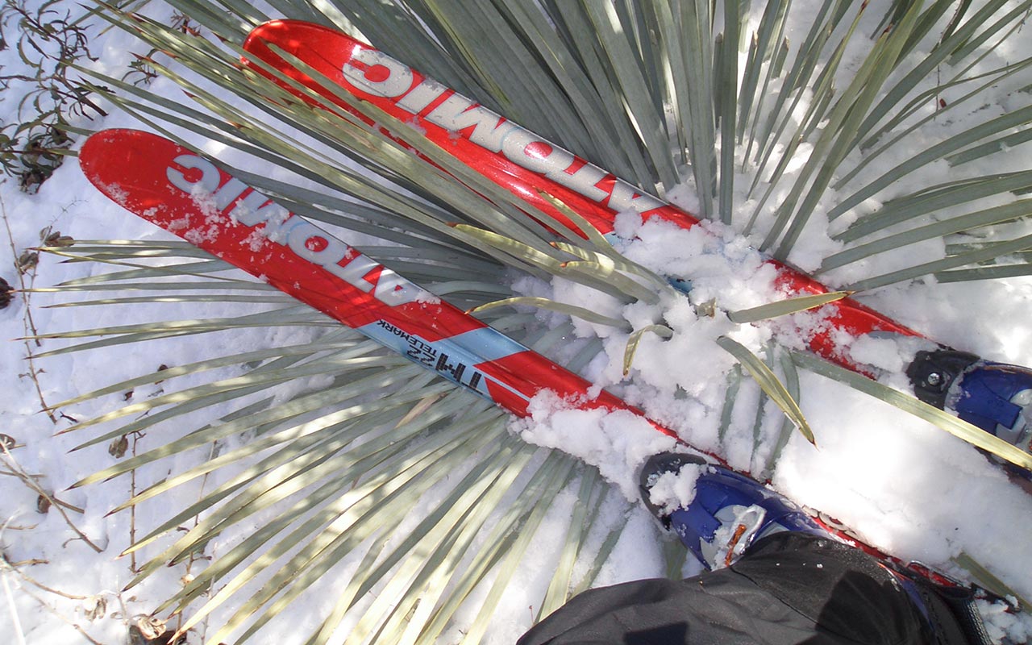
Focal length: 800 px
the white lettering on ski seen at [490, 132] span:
15.5 inches
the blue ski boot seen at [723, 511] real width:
4.3 inches
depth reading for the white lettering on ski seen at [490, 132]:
35.8 inches
